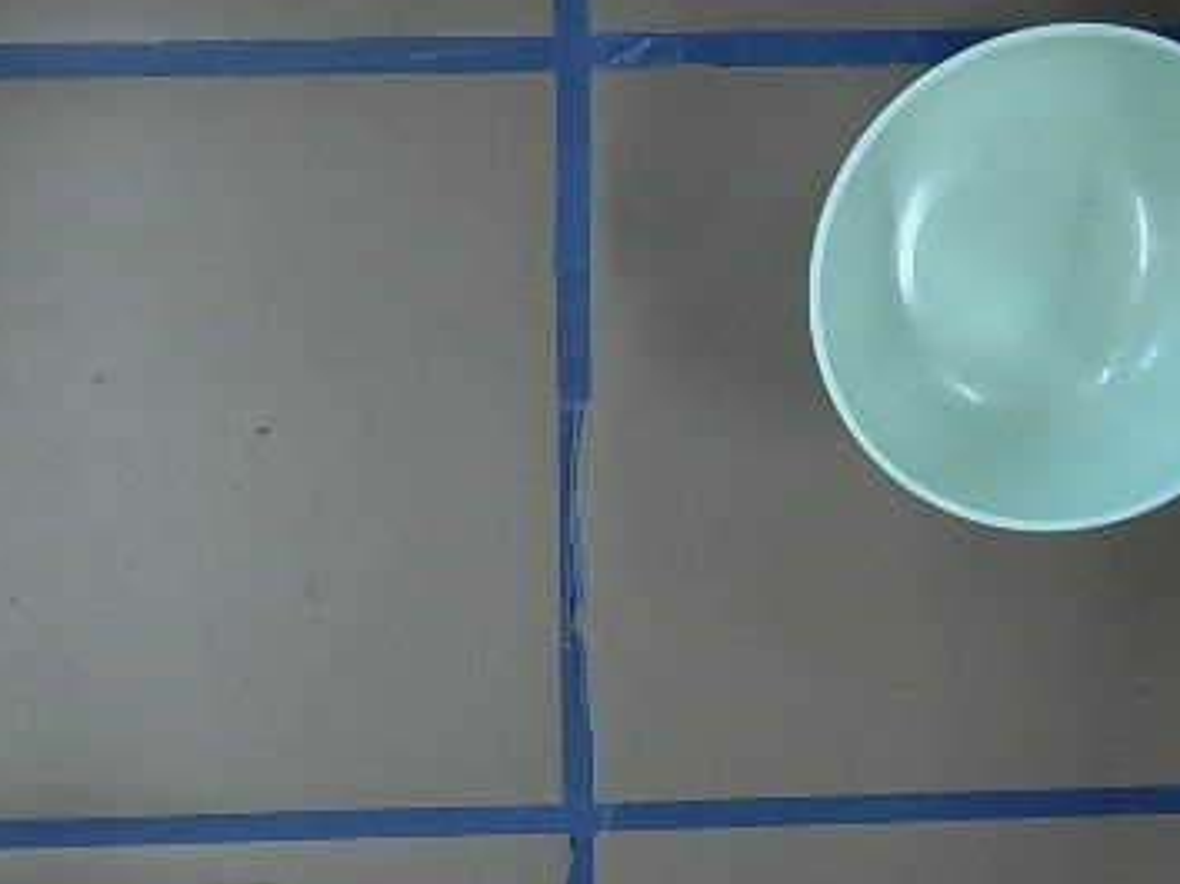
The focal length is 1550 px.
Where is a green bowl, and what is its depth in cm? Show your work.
Position in the image: (1065, 265)
Endpoints: (1063, 25), (1063, 528)
Size in the image = 528 − 25 = 503 px
True size ≈ 13.4 cm
Distance = focal length × true size ÷ size in the image = 1550 × 13.4 ÷ 503 = 41.3 cm
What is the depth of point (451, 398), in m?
0.464
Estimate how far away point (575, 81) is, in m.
0.445
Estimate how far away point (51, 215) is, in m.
0.447
